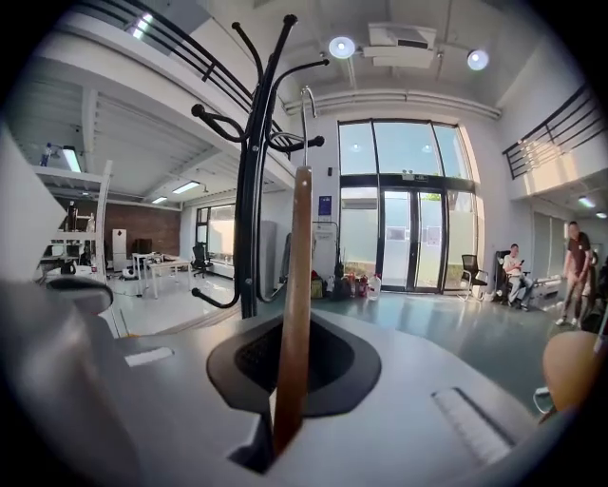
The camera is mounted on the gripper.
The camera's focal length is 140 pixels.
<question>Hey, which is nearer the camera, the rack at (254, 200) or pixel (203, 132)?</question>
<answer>rack at (254, 200)</answer>
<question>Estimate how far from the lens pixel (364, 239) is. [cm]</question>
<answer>303.3</answer>
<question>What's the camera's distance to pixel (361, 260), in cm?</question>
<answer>303.5</answer>
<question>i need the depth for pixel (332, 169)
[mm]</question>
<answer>3040</answer>
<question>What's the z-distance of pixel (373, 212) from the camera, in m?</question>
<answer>2.976</answer>
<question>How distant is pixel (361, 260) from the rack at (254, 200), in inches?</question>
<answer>124.3</answer>
